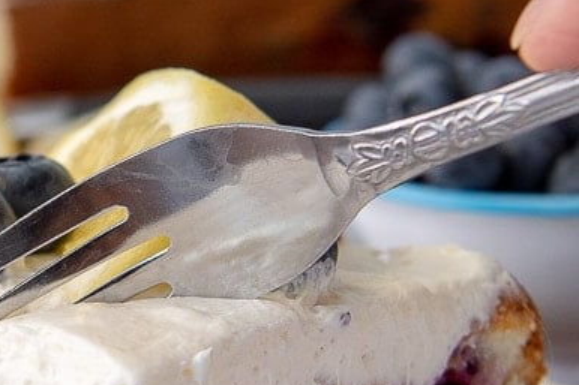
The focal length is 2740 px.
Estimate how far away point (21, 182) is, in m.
0.381
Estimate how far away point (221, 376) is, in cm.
34.6
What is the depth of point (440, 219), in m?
0.476
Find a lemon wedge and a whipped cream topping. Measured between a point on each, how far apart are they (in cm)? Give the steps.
Lemon wedge: pixel (150, 119), depth ≈ 39.1 cm
Whipped cream topping: pixel (129, 357), depth ≈ 33.9 cm
Gap in the image plane ≈ 3.3 cm
Depth gap = 39.1 - 33.9 = 5.2 cm
Straight-line distance = √(gap in the image plane² + depth gap²) = √(3.3² + 5.2²) = 6.2 cm
